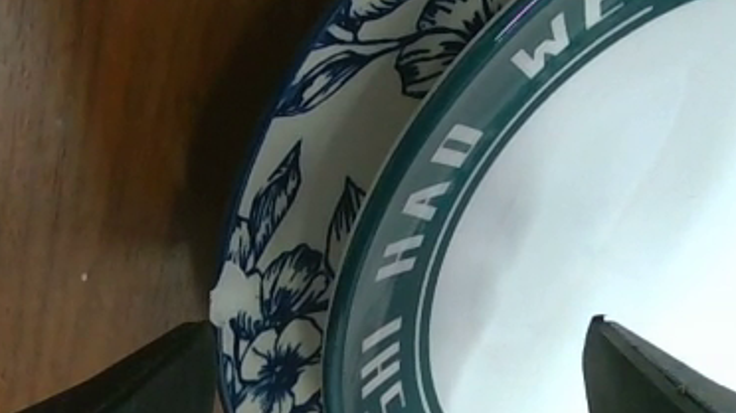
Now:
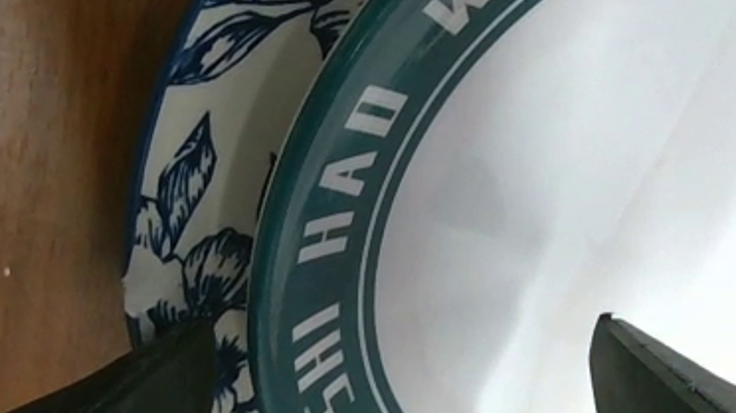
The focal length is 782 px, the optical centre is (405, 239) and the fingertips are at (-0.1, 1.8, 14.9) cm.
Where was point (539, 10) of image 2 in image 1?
[603, 57]
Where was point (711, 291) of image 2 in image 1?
[723, 309]
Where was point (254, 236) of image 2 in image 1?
[330, 253]
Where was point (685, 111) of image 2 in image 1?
[716, 147]
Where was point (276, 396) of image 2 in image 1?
[342, 401]
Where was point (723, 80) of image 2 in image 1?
out of view
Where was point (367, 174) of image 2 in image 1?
[439, 201]
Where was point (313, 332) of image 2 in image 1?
[378, 344]
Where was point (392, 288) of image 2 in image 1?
[447, 303]
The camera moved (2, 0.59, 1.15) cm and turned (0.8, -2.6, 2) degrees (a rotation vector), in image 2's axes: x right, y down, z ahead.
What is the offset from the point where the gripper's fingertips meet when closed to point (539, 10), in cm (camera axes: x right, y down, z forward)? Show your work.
Match in image 1: (603, 57)
Lens distortion: small
Corrected for the turn = (603, 57) rotated by (-0.8, 2.6, -2) degrees = (634, 59)
Parallax in x = 634 − 539 = 95 px
Pixels from centre = 634 − 405 = 229 px
Depth = (focal length × move right − pixels from centre × move ahead) / parallax = (782 × 2 − 229 × 1.15) / 95 = (1564 − 263.35) / 95 = 1300.65 / 95 = 13.7 cm
Right of the camera = (x − centre x) × depth / focal length = (539 − 405) × 13.7 / 782 = 2.3 cm
Down from the camera = (y − centre y) × depth / focal length = (10 − 239) × 13.7 / 782 = -4.0 cm
Offset = (right, down, depth) − fingertips = (2.3, -4.0, 13.7) − (-0.1, 1.8, 14.9) = (2.4, -5.8, -1.2) cm
Is that point where the fingertips would close? no
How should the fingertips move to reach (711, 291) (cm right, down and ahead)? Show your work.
Match in image 1: (723, 309)
Lens distortion: small
Corrected for the turn = (723, 309) rotated by (-0.8, 2.6, -2) degrees = (768, 310)
Parallax in x = 768 − 711 = 57 px
Pixels from centre = 768 − 405 = 363 px
Depth = (focal length × move right − pixels from centre × move ahead) / parallax = (782 × 2 − 363 × 1.15) / 57 = (1564 − 417.45) / 57 = 1146.55 / 57 = 20.1 cm
Right of the camera = (x − centre x) × depth / focal length = (711 − 405) × 20.1 / 782 = 7.9 cm
Down from the camera = (y − centre y) × depth / focal length = (291 − 239) × 20.1 / 782 = 1.3 cm
Offset = (right, down, depth) − fingertips = (7.9, 1.3, 20.1) − (-0.1, 1.8, 14.9) = (8.0, -0.5, 5.2) cm
Is that point where the fingertips would close? no
